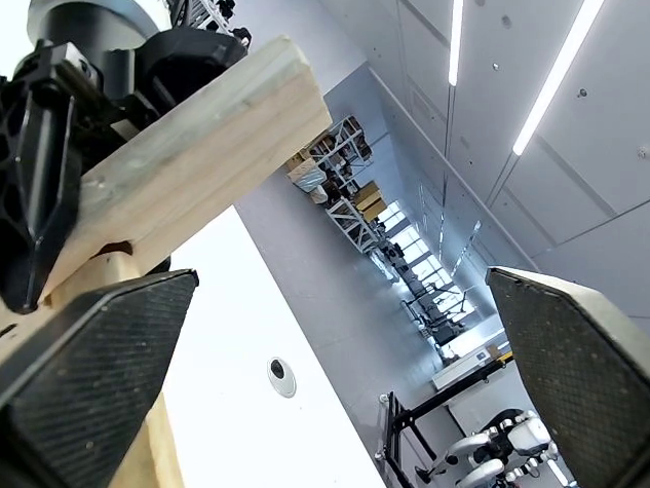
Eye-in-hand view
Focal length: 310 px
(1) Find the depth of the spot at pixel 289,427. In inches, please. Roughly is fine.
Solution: 15 inches
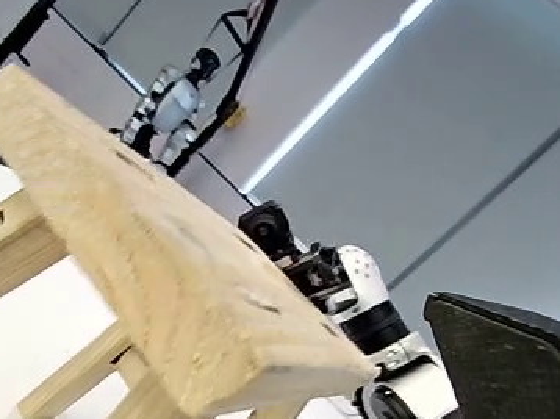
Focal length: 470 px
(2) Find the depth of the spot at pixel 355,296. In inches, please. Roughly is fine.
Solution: 17 inches
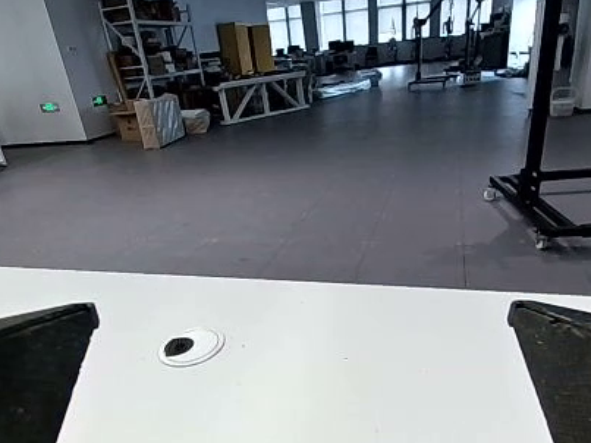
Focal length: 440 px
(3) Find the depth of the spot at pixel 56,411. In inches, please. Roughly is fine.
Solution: 3 inches
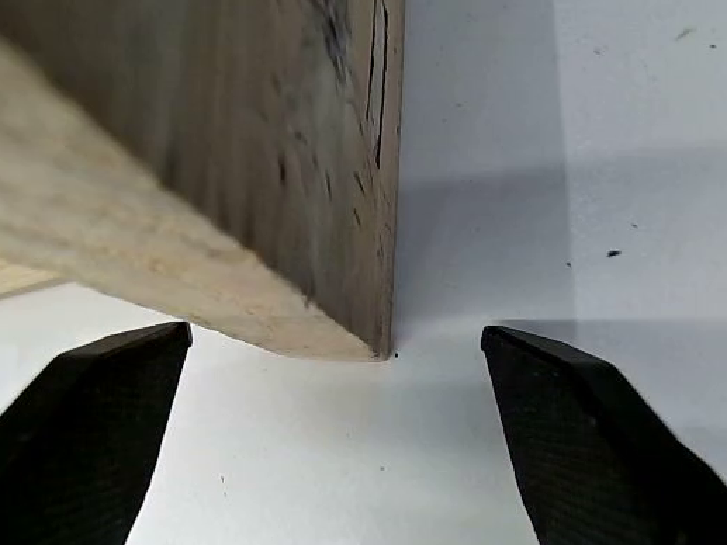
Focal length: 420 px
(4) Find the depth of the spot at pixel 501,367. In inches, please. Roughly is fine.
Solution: 3 inches
